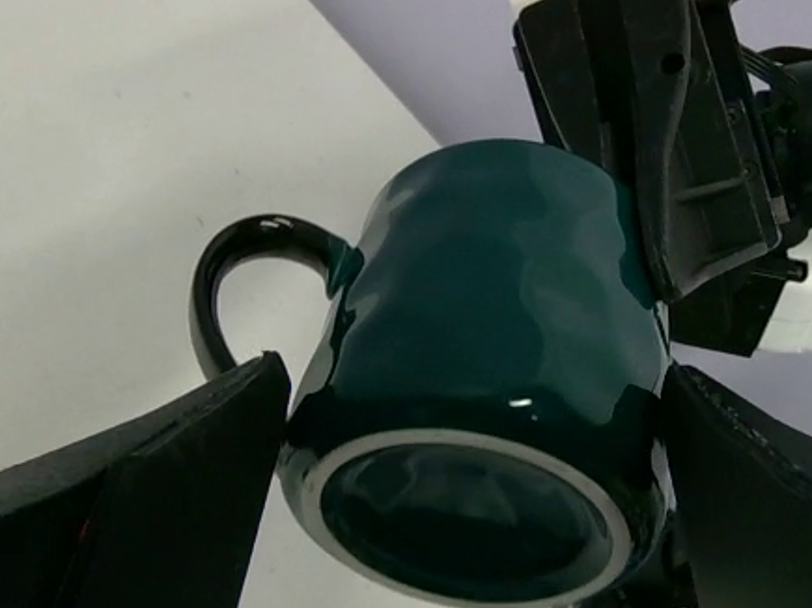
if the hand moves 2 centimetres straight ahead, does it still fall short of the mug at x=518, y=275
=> No
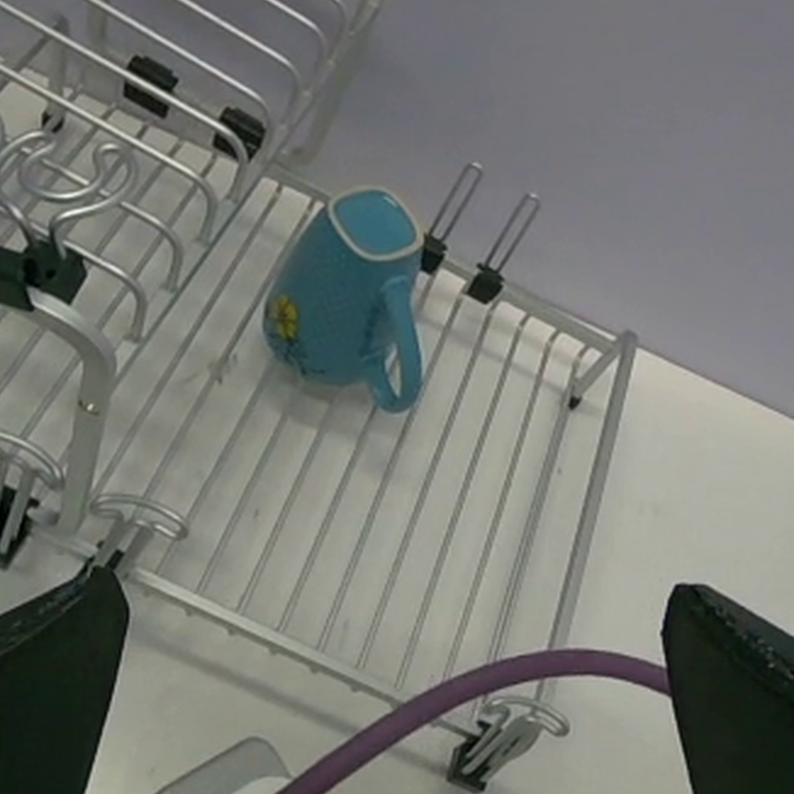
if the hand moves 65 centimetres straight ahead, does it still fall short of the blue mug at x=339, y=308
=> No
